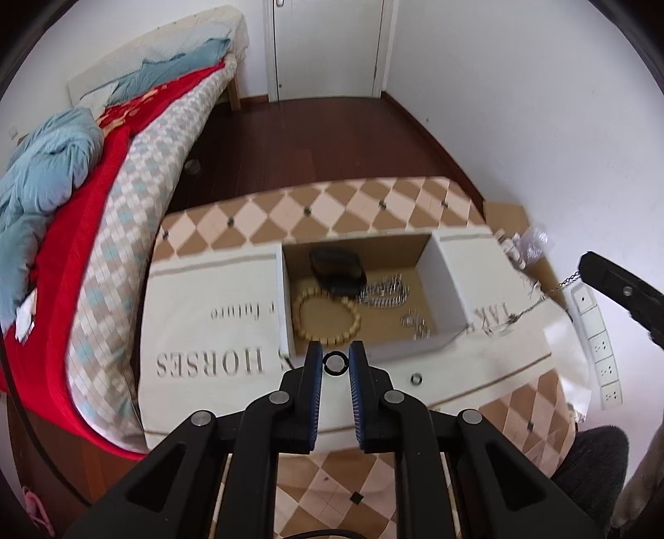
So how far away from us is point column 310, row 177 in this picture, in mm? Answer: approx. 1131 mm
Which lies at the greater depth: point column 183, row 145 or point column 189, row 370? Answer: point column 183, row 145
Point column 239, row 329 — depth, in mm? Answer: approx. 286 mm
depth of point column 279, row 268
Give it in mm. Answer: approx. 247 mm
